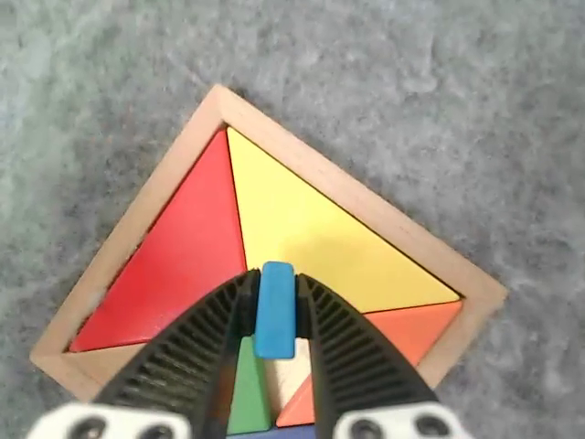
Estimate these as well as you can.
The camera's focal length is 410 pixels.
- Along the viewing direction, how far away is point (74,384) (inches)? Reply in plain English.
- Point (74,384) lies at roughly 6 in from the camera.
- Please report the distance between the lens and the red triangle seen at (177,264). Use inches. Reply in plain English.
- In camera coordinates, the red triangle seen at (177,264) has a depth of 6 in.
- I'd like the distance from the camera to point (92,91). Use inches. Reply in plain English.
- The range from the camera to point (92,91) is 6 in.
